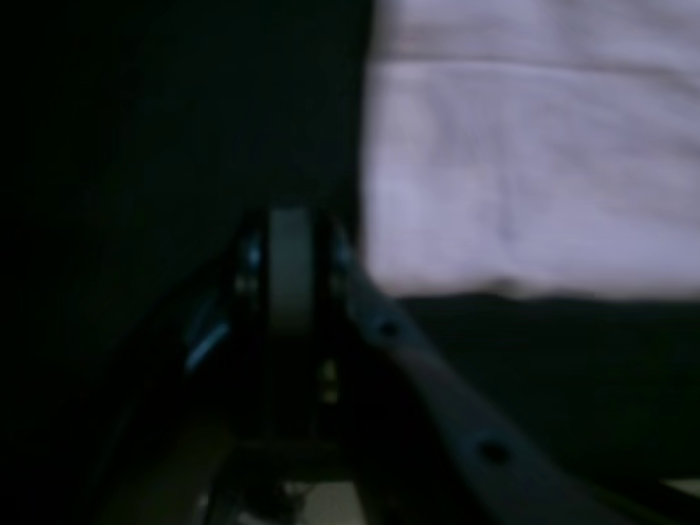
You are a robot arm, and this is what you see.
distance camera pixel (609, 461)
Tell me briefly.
Pixel (609, 461) is at a depth of 202 millimeters.
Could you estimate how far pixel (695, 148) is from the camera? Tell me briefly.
Pixel (695, 148) sits 216 millimeters from the camera.
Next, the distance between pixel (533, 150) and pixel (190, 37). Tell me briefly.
Pixel (533, 150) and pixel (190, 37) are 135 millimeters apart.
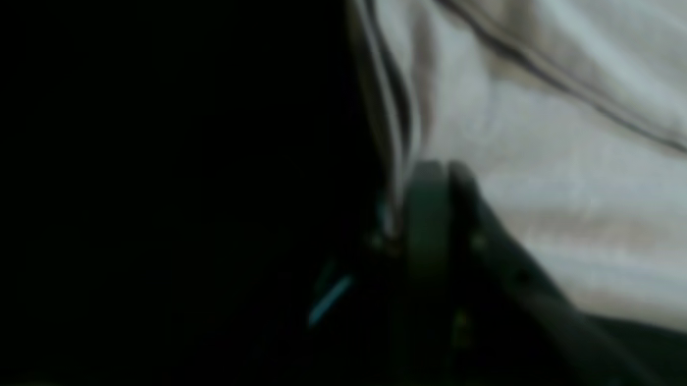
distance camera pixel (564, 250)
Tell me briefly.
Pixel (564, 250) is at a depth of 165 millimeters.
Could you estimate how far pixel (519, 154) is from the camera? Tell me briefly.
Pixel (519, 154) sits 159 millimeters from the camera.
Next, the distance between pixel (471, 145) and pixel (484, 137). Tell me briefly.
Pixel (471, 145) and pixel (484, 137) are 5 millimeters apart.
